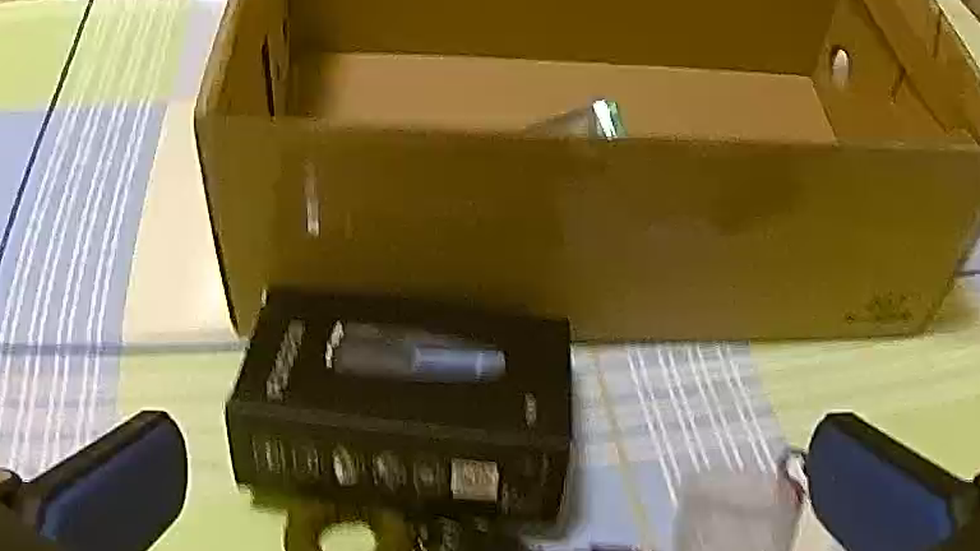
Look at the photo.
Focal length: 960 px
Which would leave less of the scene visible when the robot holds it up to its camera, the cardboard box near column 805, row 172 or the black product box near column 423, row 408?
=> The cardboard box.
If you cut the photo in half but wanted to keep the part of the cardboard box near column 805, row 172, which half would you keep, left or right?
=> Right.
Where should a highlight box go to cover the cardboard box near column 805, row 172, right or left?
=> Right.
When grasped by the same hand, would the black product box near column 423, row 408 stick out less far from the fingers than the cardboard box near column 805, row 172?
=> Yes.
